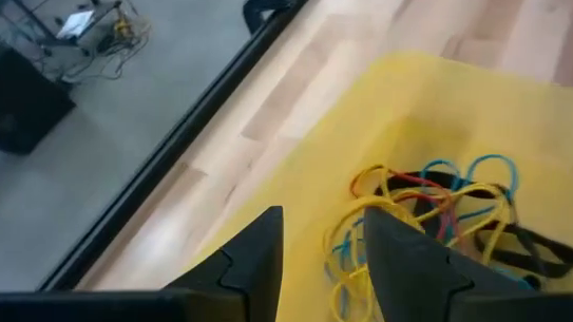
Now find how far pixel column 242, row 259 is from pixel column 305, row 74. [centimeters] It comes to 35.5 centimeters.
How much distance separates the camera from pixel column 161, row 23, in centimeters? Depth: 264.1 centimeters.
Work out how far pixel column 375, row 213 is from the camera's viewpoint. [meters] Around 0.099 meters.
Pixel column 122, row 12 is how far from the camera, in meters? I'd estimate 2.853 meters.
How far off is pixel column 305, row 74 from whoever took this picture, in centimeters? 40.2 centimeters.
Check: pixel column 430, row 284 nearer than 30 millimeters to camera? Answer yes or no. no
